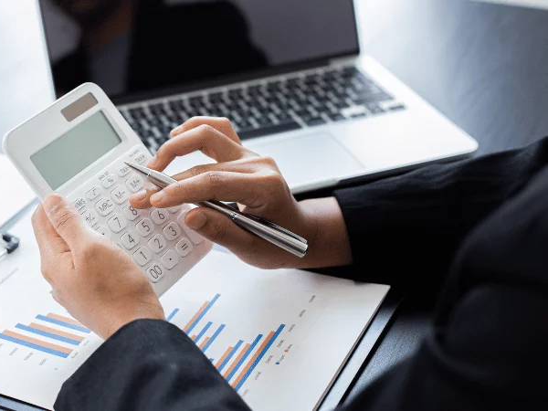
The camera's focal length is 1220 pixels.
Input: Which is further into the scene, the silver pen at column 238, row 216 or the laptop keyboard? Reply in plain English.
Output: Comparing the silver pen at column 238, row 216 with the laptop keyboard, the object at greater depth is the laptop keyboard.
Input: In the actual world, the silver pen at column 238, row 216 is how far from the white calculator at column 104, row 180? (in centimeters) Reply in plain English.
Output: Straight-line distance, the silver pen at column 238, row 216 to the white calculator at column 104, row 180: 10.2 cm.
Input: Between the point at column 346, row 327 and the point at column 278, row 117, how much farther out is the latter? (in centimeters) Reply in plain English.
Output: From the camera, the point at column 278, row 117 is more distant than the point at column 346, row 327 by 25.3 cm.
